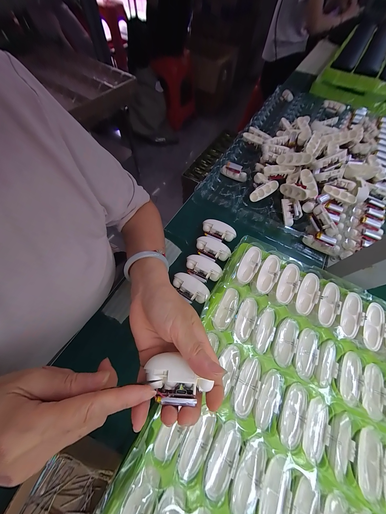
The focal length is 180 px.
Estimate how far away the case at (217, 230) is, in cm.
33.7
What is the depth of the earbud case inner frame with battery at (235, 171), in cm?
41.1
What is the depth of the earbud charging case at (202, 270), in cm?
29.8
